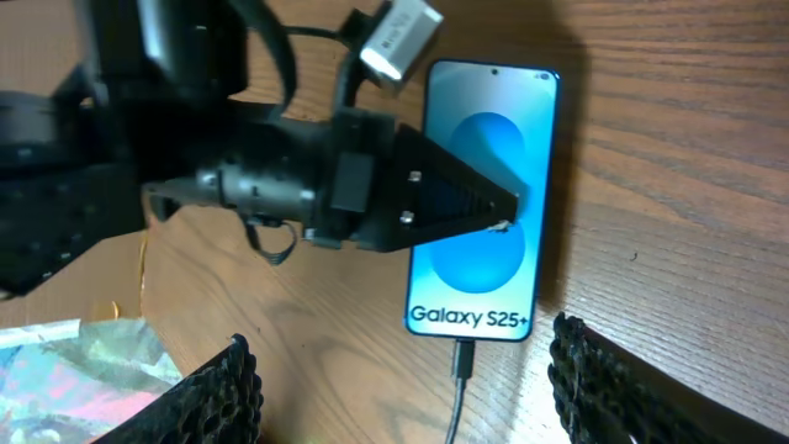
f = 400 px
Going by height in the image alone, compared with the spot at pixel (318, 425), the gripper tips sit higher.
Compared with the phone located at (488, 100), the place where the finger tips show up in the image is lower.
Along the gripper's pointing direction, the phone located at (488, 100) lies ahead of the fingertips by 15 centimeters.
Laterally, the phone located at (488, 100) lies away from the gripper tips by 5 centimeters right.
